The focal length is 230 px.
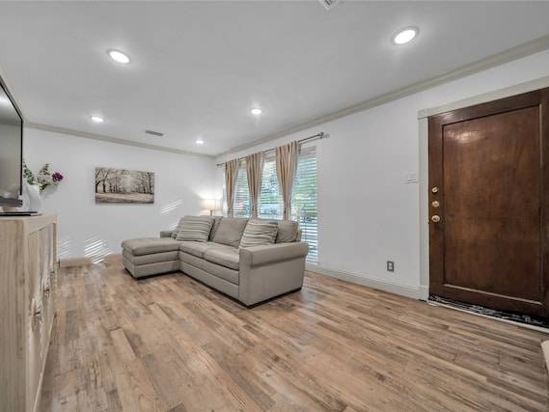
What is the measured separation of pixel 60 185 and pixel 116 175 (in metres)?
0.85

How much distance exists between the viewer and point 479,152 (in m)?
2.29

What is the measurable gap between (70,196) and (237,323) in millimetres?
4006

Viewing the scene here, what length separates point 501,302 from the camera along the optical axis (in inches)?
84.8

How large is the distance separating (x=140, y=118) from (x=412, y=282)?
14.3 feet

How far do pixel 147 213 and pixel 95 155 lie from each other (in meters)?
1.42

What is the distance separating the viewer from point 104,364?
145 cm

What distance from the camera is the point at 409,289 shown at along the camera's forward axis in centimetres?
264

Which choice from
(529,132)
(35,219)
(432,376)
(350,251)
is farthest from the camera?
(350,251)

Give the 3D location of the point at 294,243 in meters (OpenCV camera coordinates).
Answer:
(0.24, 0.45, 2.74)

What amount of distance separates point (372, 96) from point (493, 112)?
119cm

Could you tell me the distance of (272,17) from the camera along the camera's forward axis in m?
1.69

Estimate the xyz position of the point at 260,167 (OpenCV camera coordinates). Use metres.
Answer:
(-0.30, -0.78, 4.56)

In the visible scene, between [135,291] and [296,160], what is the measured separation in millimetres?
2984

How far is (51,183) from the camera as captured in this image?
3.67m

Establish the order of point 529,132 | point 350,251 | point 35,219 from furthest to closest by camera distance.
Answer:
point 350,251, point 529,132, point 35,219

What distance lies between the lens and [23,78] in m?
2.38

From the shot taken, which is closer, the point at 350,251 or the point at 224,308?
the point at 224,308

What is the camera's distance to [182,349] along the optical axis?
162cm

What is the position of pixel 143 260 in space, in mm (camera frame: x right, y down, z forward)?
(-1875, 768, 3194)

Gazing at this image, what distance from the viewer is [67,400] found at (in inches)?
45.8

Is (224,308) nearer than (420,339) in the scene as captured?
No

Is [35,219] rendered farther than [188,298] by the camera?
No
